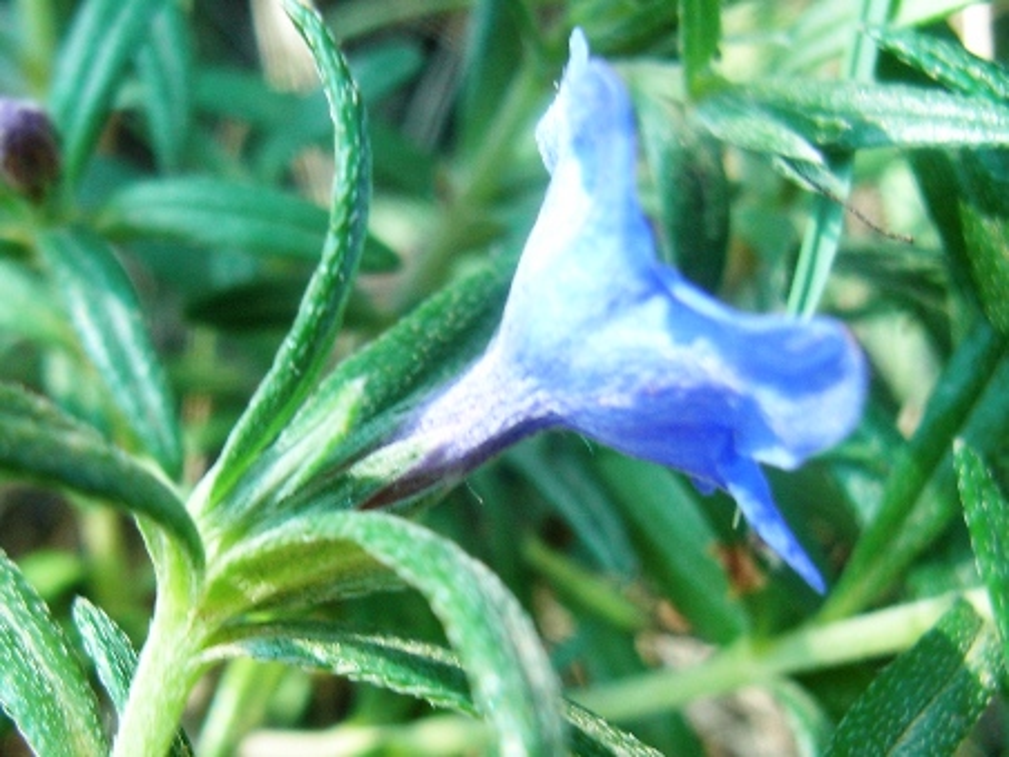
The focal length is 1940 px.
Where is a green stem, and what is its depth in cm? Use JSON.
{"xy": [775, 657], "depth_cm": 7.0}
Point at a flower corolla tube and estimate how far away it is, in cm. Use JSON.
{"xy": [635, 340], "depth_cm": 4.7}
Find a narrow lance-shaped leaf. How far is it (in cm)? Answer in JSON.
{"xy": [378, 385], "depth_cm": 5.5}
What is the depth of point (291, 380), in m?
0.052
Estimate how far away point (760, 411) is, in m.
0.047
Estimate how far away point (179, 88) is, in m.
0.084
